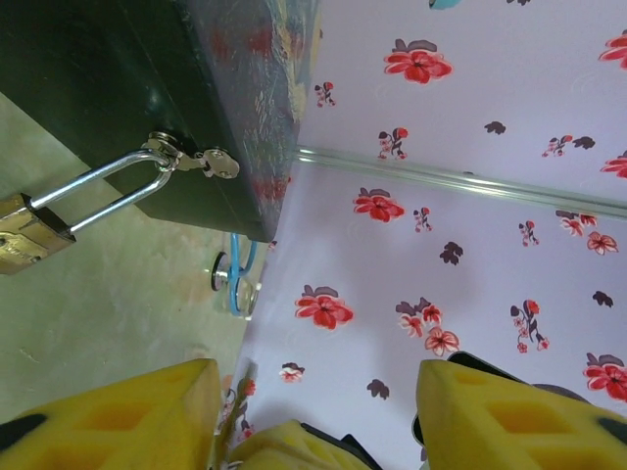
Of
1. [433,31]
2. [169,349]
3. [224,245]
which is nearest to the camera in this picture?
[169,349]

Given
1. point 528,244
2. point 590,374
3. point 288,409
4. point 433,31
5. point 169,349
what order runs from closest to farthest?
point 169,349 → point 433,31 → point 288,409 → point 590,374 → point 528,244

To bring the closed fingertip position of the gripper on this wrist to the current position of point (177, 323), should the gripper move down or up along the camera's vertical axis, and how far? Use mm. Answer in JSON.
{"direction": "down", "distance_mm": 52}

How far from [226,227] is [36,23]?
15.1cm

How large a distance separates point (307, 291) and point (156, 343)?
507 mm

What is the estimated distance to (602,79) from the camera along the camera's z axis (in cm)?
65.0

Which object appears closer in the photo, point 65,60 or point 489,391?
point 489,391

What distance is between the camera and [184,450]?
7.2 centimetres

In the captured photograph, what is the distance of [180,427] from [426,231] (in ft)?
2.82

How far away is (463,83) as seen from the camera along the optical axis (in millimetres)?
707

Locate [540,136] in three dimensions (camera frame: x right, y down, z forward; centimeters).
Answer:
(46.4, -20.1, 78.1)

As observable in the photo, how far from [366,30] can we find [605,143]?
53.5cm

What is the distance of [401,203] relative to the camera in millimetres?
910

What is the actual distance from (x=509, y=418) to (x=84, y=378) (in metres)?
0.23

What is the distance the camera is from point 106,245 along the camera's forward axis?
0.22 meters

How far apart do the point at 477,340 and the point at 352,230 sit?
0.35 m

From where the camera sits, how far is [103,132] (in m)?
0.15

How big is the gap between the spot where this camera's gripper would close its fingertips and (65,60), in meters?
0.11

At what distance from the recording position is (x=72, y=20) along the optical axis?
92mm

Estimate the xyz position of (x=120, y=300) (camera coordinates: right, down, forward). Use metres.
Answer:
(-0.123, 0.041, 0.242)

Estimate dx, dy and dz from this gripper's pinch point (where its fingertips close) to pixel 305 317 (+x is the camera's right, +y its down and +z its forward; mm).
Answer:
(-18, 138, 684)

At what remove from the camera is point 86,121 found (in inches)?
5.65

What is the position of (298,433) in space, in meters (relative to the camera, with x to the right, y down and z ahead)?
(-0.004, 0.058, 0.112)

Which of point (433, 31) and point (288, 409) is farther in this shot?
point (288, 409)

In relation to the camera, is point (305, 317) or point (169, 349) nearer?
point (169, 349)

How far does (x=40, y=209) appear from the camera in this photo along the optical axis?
0.13 m

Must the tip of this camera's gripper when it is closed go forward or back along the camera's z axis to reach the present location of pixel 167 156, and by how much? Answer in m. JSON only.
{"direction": "forward", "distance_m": 0.052}
